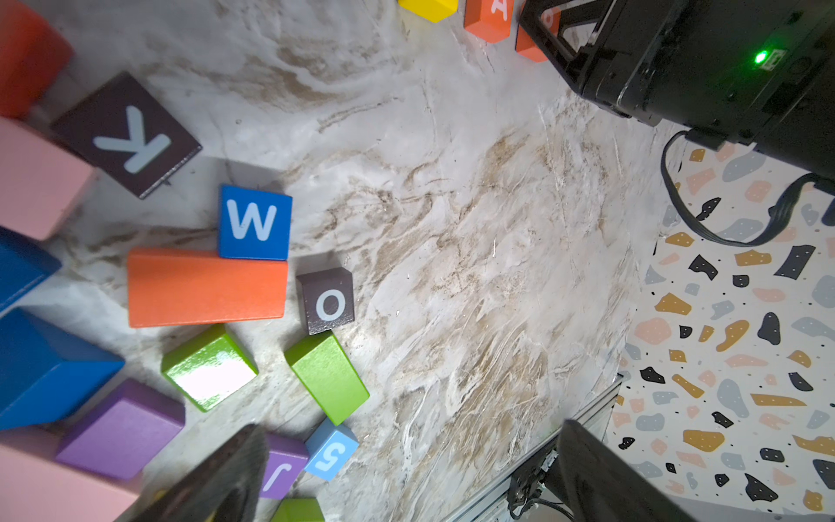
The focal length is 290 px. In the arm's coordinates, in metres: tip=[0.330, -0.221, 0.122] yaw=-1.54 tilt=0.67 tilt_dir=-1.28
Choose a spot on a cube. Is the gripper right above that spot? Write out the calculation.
Cube: pixel (317, 359)
Going straight down, the gripper lands at: (312, 324)
Error right in the image ~ 0.001 m
Error up in the image ~ -0.022 m
Image right, in the arm's axes = (cos(yaw), sin(yaw)) = (cos(-1.54), sin(-1.54)) = (0.031, -1.000)
Image up, in the arm's axes = (-sin(yaw), cos(yaw)) = (1.000, 0.031)
Move = error right * image right + error up * image up = 0.001 * (0.031, -1.000) + (-0.022) * (1.000, 0.031) = (-0.022, -0.002) m
Goal = tip + move = (0.330, -0.221) + (-0.022, -0.002) = (0.308, -0.223) m
Distance to move = sqrt((-0.022)**2 + (-0.002)**2) = 0.022 m
Lined up (within 0.02 m)? 0.022 >= 0.02, so no
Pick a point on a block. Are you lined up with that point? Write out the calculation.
Block: pixel (187, 287)
Going straight down, the gripper lands at: (312, 324)
Error right in the image ~ -0.050 m
Error up in the image ~ 0.034 m
Image right, in the arm's axes = (cos(yaw), sin(yaw)) = (cos(-1.54), sin(-1.54)) = (0.031, -1.000)
Image up, in the arm's axes = (-sin(yaw), cos(yaw)) = (1.000, 0.031)
Move = error right * image right + error up * image up = -0.050 * (0.031, -1.000) + 0.034 * (1.000, 0.031) = (0.032, 0.051) m
Goal = tip + move = (0.330, -0.221) + (0.032, 0.051) = (0.362, -0.170) m
Distance to move = sqrt(0.032**2 + 0.051**2) = 0.060 m
Lined up (within 0.02 m)? 0.060 >= 0.02, so no
